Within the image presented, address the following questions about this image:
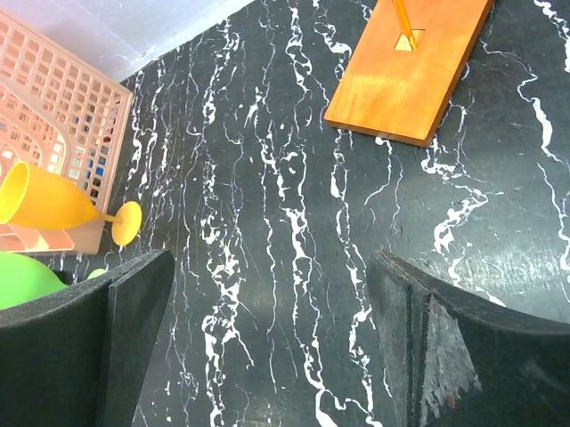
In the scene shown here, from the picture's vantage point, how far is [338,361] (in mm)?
337

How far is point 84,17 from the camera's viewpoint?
0.615m

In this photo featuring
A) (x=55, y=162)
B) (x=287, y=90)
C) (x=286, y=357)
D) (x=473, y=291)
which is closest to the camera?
(x=473, y=291)

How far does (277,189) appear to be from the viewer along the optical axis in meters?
0.432

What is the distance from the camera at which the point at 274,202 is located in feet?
1.407

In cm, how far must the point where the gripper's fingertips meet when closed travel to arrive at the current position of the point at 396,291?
5.9

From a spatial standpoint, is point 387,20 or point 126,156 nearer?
point 387,20

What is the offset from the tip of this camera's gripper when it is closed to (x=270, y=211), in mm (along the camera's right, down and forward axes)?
(-11, -23, 279)

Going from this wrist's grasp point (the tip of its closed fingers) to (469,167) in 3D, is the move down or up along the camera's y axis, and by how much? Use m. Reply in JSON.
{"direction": "up", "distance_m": 0.062}

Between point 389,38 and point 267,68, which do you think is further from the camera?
point 267,68

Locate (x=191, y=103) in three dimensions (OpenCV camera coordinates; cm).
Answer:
(-15.5, -18.6, 57.3)

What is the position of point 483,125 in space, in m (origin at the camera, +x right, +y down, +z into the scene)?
(0.186, -0.086, 0.327)

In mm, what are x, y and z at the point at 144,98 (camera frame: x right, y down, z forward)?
(-264, -222, 652)

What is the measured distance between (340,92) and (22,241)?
2.033 feet

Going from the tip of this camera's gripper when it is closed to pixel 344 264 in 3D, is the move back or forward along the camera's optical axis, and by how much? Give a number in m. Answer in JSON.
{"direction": "forward", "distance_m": 0.212}

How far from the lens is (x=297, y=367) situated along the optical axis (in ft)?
1.172

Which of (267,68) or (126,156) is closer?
(267,68)

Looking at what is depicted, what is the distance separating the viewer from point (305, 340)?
0.361m

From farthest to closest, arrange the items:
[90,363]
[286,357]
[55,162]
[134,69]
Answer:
1. [134,69]
2. [55,162]
3. [286,357]
4. [90,363]

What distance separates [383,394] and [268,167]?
283 millimetres

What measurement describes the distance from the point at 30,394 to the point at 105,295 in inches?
1.21

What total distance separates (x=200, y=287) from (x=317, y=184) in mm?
202

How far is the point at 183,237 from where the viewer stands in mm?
495

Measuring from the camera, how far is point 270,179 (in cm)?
44.2

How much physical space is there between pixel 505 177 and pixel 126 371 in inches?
12.77

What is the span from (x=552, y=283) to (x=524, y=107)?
157 millimetres

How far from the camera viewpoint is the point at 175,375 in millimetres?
436
